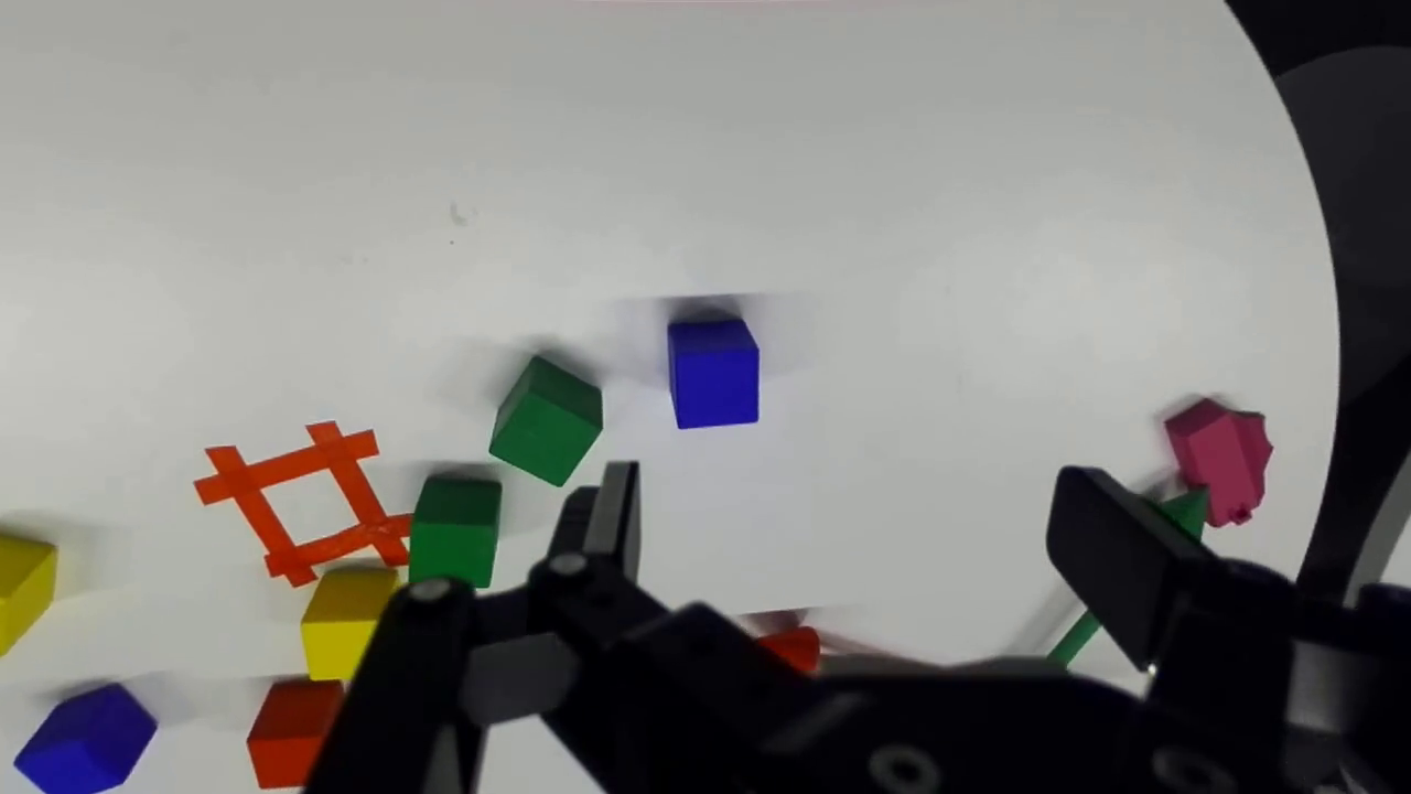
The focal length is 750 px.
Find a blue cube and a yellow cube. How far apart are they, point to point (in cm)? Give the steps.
Blue cube: pixel (714, 375), depth ≈ 43.9 cm
Yellow cube: pixel (352, 623), depth ≈ 47.7 cm
Offset across the image ≈ 27.6 cm
Depth offset = 47.7 − 43.9 = 3.8 cm
Distance = √(offset across the image² + depth offset²) = √(27.6² + 3.8²) = 27.9 cm
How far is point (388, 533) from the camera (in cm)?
51.1
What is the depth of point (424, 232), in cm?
43.0
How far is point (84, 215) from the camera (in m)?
0.404
